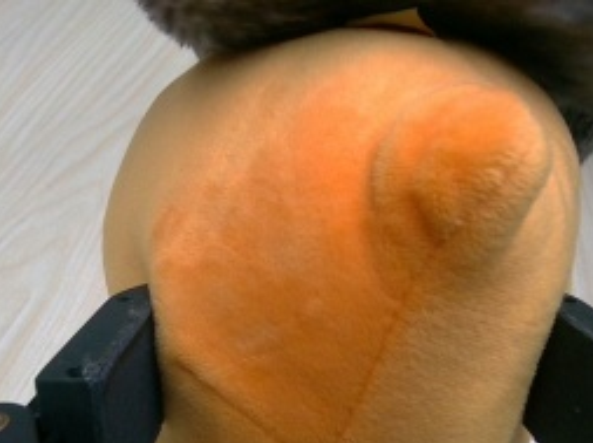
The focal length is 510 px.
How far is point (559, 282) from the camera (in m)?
0.072
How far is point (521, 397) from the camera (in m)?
0.079
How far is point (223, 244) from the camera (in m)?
0.074
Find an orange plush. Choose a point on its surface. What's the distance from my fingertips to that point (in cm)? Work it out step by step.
Where the fingertips would meet: at (336, 315), depth ≈ 11.4 cm
Orange plush: at (348, 291), depth ≈ 6.7 cm
Ahead = object depth - fingertip depth = 6.7 - 11.4 = -4.7 cm
Right of the fingertips ≈ -0.2 cm
Down from the fingertips ≈ -0.6 cm
Total distance = sqrt(ahead^2 + right^2 + down^2) = sqrt((-4.7)^2 + (-0.2)^2 + (-0.6)^2) = 4.7 cm
